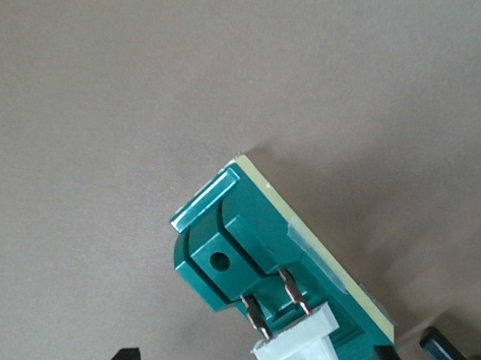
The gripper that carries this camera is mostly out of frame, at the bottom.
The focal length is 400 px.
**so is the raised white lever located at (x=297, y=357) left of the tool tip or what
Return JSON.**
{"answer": false}

